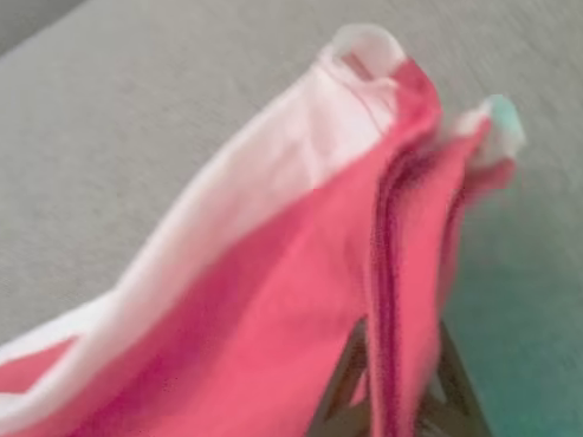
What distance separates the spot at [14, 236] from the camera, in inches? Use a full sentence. The distance from the camera to the spot at [14, 236] is 9.9 in.
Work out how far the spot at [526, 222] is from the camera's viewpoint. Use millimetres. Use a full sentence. The distance between the lens and the spot at [526, 222] is 155 mm.
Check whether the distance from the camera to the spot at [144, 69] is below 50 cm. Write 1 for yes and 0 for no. 1
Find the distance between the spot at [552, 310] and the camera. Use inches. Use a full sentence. The camera sees the spot at [552, 310] at a depth of 5.6 in.
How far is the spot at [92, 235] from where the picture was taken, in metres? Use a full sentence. From the lens, the spot at [92, 235] is about 0.229 m away.
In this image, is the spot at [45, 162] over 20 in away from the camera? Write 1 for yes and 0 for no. 0
